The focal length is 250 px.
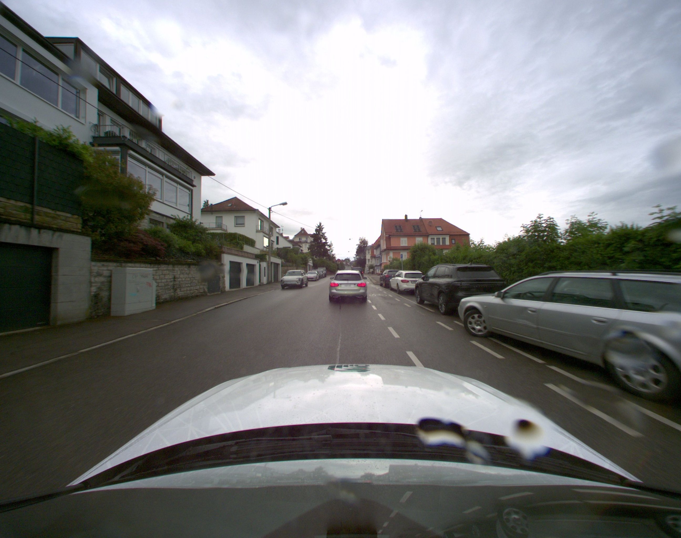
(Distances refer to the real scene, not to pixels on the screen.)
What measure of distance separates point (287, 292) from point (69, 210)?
36.2ft

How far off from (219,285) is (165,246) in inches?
191

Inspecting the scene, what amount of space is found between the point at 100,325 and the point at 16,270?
2273 millimetres

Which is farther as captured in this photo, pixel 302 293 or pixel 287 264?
pixel 287 264

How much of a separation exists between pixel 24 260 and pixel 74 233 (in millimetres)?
1351

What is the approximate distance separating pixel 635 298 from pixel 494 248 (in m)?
9.12

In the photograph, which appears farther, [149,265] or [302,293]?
[302,293]

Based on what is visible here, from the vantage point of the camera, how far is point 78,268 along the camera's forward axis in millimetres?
7931

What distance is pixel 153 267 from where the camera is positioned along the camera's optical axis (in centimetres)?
1102

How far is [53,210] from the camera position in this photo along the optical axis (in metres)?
7.45

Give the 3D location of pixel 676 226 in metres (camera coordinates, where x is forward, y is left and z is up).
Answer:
(5.43, -7.06, 0.87)

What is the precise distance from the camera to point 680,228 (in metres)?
5.39

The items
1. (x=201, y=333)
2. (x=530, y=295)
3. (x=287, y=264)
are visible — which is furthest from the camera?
(x=287, y=264)

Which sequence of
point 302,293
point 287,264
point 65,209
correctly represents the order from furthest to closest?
point 287,264, point 302,293, point 65,209

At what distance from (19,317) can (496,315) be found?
11.6 m

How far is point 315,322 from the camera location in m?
7.42

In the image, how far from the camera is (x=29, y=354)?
16.8 ft

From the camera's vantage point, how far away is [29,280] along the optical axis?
6889 millimetres

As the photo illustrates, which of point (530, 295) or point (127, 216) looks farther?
point (127, 216)

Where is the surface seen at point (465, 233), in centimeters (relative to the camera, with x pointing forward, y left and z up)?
(5525, -2611, 732)

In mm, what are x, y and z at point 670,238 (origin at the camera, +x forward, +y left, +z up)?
(5591, -7136, 621)

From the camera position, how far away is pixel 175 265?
12.5 m

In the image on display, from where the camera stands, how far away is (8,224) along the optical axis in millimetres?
6255
